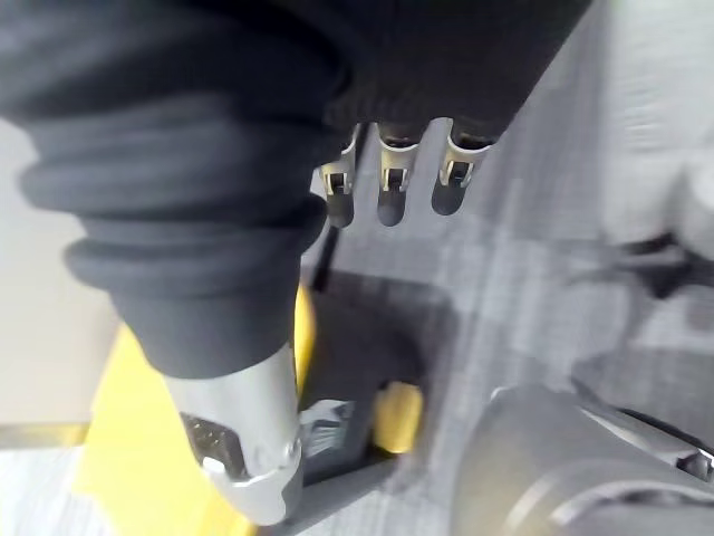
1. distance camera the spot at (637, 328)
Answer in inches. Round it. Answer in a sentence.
The z-distance from the camera to the spot at (637, 328) is 20 in.
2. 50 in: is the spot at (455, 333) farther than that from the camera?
No.
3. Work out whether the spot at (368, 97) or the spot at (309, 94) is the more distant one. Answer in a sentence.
Of the spot at (368, 97) and the spot at (309, 94), the more distant from the viewpoint is the spot at (368, 97).
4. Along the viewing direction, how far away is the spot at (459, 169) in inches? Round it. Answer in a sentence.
Looking through the camera, the spot at (459, 169) is about 6 in away.
